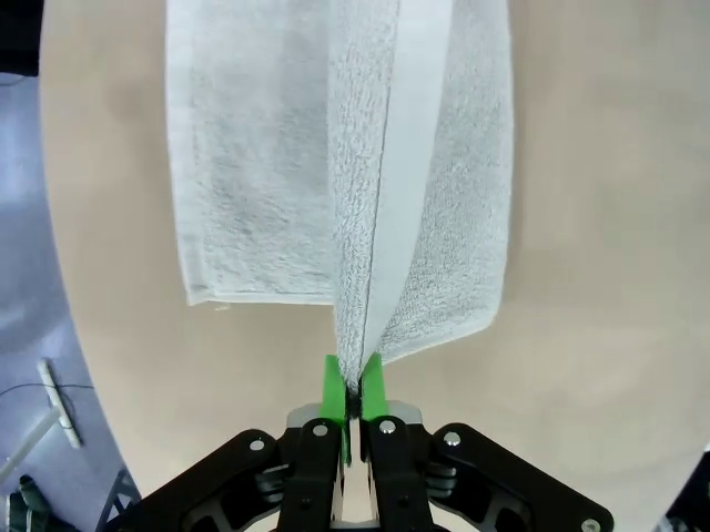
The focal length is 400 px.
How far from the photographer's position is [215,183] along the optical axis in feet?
0.708

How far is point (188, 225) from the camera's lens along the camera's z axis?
0.225 meters

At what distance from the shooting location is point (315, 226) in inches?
8.75

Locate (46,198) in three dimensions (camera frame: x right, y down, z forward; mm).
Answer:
(-1112, -269, 1134)

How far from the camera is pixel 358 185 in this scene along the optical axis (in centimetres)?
13.3

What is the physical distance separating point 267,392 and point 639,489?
386 mm

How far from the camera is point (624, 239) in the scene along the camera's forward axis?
0.215 metres

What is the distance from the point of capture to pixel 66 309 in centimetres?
129.2

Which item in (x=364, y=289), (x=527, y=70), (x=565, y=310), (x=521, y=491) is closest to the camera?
(x=521, y=491)

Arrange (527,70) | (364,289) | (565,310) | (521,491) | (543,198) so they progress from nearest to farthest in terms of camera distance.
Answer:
(521,491)
(364,289)
(527,70)
(543,198)
(565,310)

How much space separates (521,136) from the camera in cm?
19.9

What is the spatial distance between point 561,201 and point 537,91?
6.5 cm

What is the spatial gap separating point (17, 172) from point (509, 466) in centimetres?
171.3

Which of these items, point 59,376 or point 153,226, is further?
point 59,376

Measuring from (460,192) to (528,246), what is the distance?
60 millimetres

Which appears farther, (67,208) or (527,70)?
(67,208)

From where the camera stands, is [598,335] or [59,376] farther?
[59,376]

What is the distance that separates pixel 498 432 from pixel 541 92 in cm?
23.1

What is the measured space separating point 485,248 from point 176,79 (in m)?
0.198

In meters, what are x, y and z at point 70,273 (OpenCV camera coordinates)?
(-0.205, 0.000, 0.241)

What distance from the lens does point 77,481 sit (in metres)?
1.696

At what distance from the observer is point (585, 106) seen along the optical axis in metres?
0.190

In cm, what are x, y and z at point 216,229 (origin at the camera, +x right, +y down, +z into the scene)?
(-8.0, -2.5, 22.5)
